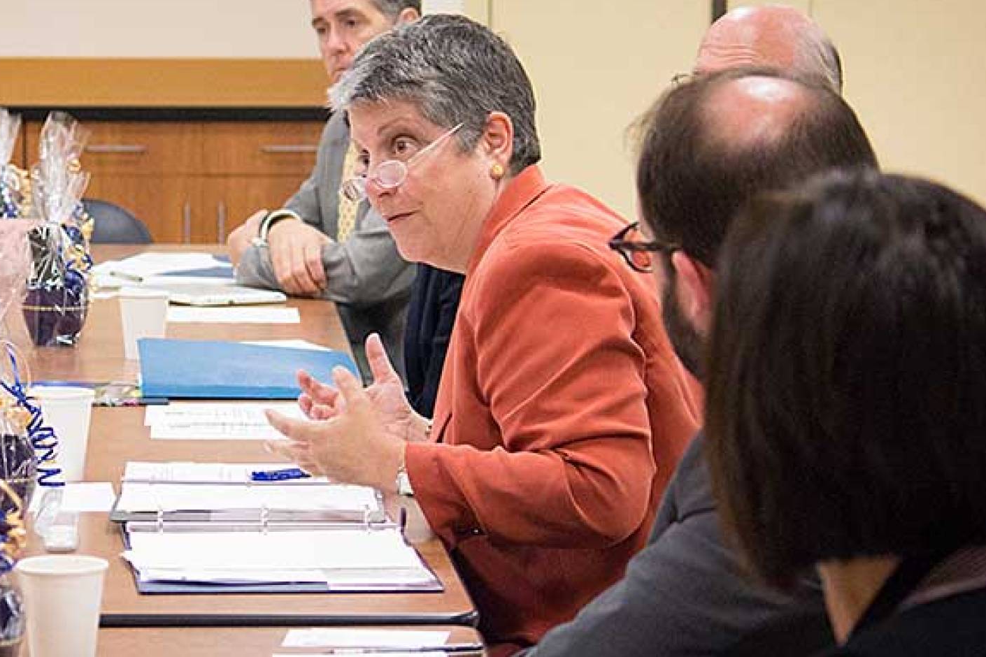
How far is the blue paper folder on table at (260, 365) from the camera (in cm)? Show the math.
Opposite edges: (140, 369), (355, 369)
Actual size across the line of sight ≈ 33.6 cm
Apparent size = 355 − 140 = 215 px
Focal length ≈ 3530 px
Depth = focal length × actual size ÷ apparent size = 3530 × 33.6 ÷ 215 = 551.7 cm
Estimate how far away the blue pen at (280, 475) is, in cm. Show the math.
Opposite edges: (250, 478), (308, 473)
Actual size across the line of sight ≈ 6.9 cm
Apparent size = √((308 − 250)² + (478 − 473)²) = 58 px
Depth = focal length × actual size ÷ apparent size = 3530 × 6.9 ÷ 58 = 419.9 cm
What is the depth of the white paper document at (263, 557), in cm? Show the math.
Opposite edges: (125, 560), (422, 560)
Actual size across the line of sight ≈ 28.8 cm
Apparent size = 422 − 125 = 297 px
Depth = focal length × actual size ÷ apparent size = 3530 × 28.8 ÷ 297 = 342.3 cm
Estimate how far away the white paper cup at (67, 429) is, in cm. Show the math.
Opposite edges: (79, 386), (67, 481)
Actual size across the line of sight ≈ 11.2 cm
Apparent size = √((79 − 67)² + (481 − 386)²) = 96 px
Depth = focal length × actual size ÷ apparent size = 3530 × 11.2 ÷ 96 = 411.8 cm
